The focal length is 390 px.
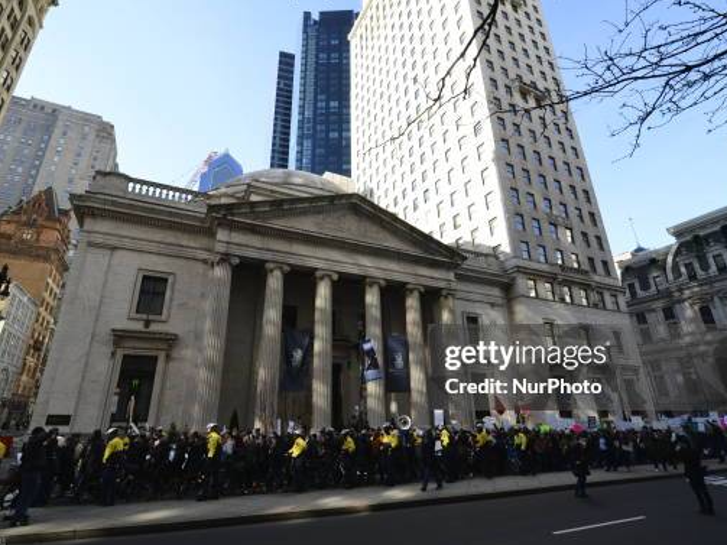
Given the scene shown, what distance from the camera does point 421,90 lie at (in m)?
51.0

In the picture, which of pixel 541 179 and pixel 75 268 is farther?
pixel 541 179

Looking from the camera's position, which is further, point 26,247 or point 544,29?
point 26,247

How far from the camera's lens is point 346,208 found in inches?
990

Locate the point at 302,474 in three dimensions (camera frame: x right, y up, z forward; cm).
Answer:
(-198, -654, 1275)

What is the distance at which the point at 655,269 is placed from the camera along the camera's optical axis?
54.0m

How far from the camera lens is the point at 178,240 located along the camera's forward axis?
21541 mm

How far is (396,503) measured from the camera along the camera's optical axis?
10.6 meters

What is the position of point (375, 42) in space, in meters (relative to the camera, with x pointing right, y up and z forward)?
(1.84, 38.51, 65.75)

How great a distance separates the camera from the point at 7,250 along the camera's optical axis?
2356 inches

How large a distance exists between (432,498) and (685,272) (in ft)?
178

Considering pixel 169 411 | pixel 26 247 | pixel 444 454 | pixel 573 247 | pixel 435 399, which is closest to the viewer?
pixel 444 454

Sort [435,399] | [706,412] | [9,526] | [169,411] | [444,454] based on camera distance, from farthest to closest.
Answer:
1. [706,412]
2. [435,399]
3. [169,411]
4. [444,454]
5. [9,526]

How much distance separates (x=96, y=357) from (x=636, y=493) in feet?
71.2

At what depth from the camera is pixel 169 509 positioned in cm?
962

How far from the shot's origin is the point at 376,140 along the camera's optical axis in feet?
199

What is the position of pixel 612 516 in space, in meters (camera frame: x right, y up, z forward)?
(5.44, -5.35, 8.93)

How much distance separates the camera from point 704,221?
49.2 meters

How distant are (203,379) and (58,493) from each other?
673 centimetres

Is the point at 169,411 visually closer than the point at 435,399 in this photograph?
Yes

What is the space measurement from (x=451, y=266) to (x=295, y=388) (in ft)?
45.6

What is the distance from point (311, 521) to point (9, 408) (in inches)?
2822

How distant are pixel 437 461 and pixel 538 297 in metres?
22.0
